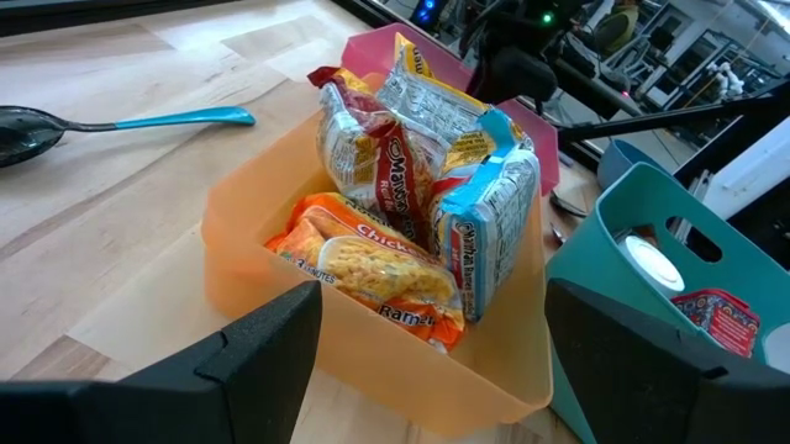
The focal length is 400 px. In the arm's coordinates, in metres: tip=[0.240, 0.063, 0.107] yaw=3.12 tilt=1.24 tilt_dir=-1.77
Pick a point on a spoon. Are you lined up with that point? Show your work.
Spoon: at (33, 128)
Spot straight below the gripper: below the picture
Offset right in the picture ≈ -0.181 m
Offset up in the picture ≈ 0.127 m
Picture right, in the arm's axes = (cos(yaw), sin(yaw)) = (cos(3.12), sin(3.12)) = (-1.000, 0.022)
Picture up, in the arm's axes = (-sin(yaw), cos(yaw)) = (-0.022, -1.000)
Move = offset right × picture right + offset up × picture up = -0.181 × (-1.000, 0.022) + 0.127 × (-0.022, -1.000) = (0.178, -0.131) m
Target = tip + move = (0.240, 0.063) + (0.178, -0.131) = (0.418, -0.068) m
Distance to move = √(0.178² + (-0.131)²) = 0.221 m
Lined up (within 0.02 m)? 0.221 ≥ 0.02, so no
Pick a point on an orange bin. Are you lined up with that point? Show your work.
Orange bin: at (462, 392)
Spot straight below the gripper: below the picture
Offset right in the picture ≈ 0.062 m
Offset up in the picture ≈ 0.019 m
Picture right, in the arm's axes = (cos(yaw), sin(yaw)) = (cos(3.12), sin(3.12)) = (-1.000, 0.022)
Picture up, in the arm's axes = (-sin(yaw), cos(yaw)) = (-0.022, -1.000)
Move = offset right × picture right + offset up × picture up = 0.062 × (-1.000, 0.022) + 0.019 × (-0.022, -1.000) = (-0.062, -0.018) m
Target = tip + move = (0.240, 0.063) + (-0.062, -0.018) = (0.178, 0.045) m
Distance to move = √((-0.062)² + (-0.018)²) = 0.065 m
Lined up (within 0.02 m)? 0.065 ≥ 0.02, so no
